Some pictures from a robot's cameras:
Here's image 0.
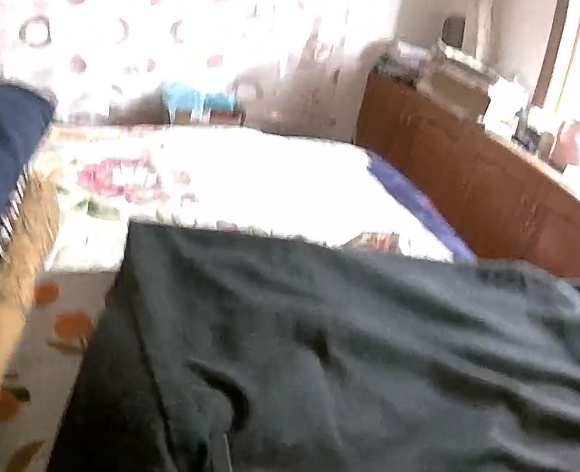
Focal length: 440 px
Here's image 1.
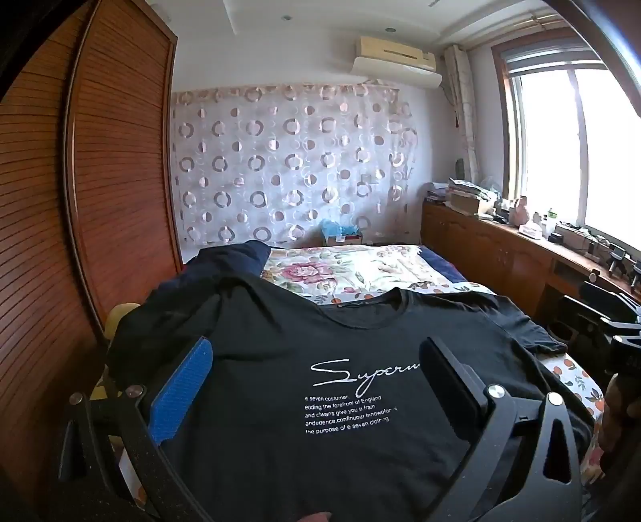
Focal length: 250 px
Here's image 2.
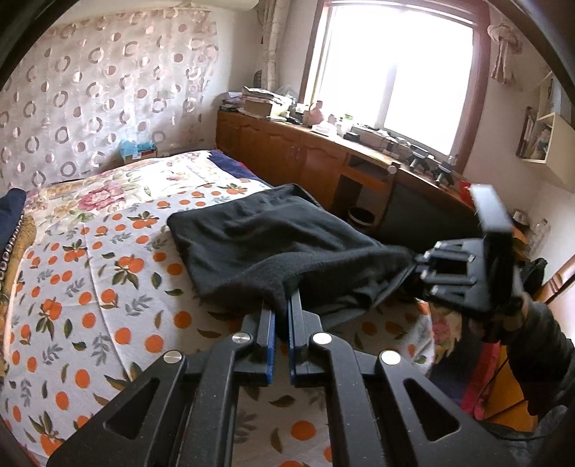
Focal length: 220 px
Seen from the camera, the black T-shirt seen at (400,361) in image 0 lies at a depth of 9.1 in.
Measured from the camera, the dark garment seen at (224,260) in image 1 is 16.0 in away.
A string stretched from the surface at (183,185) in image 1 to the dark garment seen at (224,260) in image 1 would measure 74.5 in.
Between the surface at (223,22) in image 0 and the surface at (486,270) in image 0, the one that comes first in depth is the surface at (486,270) in image 0.
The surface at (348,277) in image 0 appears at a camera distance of 11.1 in.
